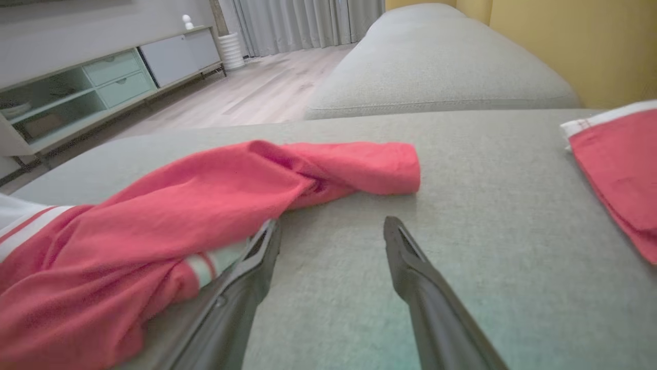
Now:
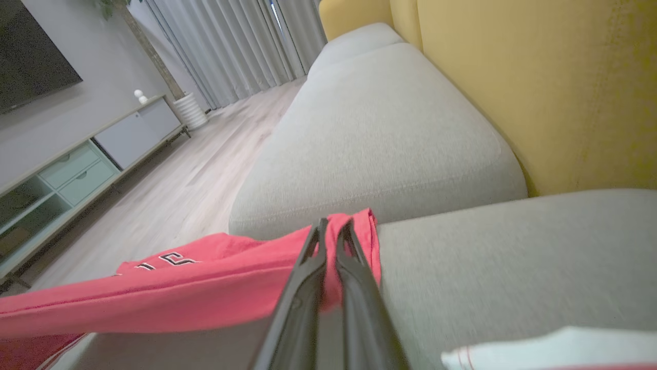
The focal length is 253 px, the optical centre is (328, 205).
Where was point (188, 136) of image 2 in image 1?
[223, 75]
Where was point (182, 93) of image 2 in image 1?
[227, 31]
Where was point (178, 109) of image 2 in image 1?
[221, 45]
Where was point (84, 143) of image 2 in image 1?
[130, 50]
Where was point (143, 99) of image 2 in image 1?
[190, 26]
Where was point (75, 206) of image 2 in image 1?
[110, 108]
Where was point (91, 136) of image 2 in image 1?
[137, 46]
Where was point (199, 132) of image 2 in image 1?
[235, 74]
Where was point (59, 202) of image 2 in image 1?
[96, 100]
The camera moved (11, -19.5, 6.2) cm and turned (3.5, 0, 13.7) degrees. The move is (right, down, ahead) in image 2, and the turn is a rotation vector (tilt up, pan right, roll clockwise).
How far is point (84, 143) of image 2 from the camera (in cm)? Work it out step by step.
In image 1: (130, 50)
Lens distortion: too large to triangulate
Estimated depth ≈ 175.8 cm
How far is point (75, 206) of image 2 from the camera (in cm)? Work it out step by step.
In image 1: (110, 108)
Lens distortion: too large to triangulate
Estimated depth ≈ 165.6 cm
